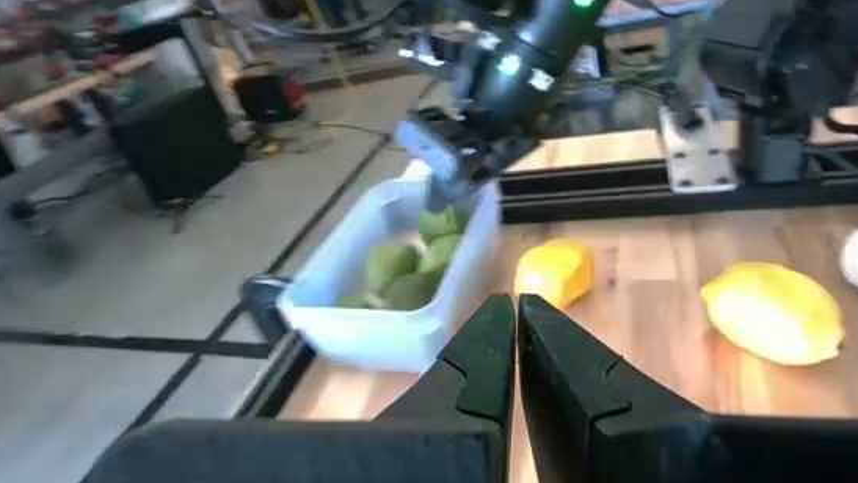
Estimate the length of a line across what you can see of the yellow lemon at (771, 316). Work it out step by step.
Actual size ≈ 5.4 cm
Edges: (756, 355), (790, 270)
Size in pixels = √((790 - 756)² + (355 - 270)²) = 92 px
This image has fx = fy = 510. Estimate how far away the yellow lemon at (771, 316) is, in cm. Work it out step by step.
Distance = focal length × actual size / size in pixels = 510 × 5.4 / 92 = 29.9 cm
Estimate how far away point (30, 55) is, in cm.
283.9
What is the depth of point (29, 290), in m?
2.703
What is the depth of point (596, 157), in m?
0.562
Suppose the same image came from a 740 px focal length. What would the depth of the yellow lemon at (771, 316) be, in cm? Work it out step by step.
Distance = focal length × actual size / size in pixels = 740 × 5.4 / 92 = 43.4 cm
